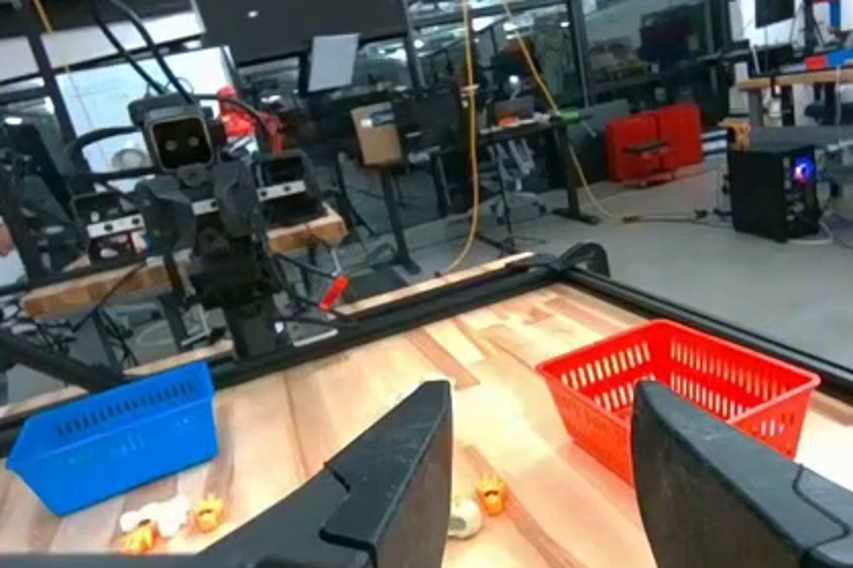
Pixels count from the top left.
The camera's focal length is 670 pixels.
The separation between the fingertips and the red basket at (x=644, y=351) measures 40 cm.
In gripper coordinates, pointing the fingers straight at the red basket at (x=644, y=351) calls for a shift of 10 cm to the right and 15 cm down.
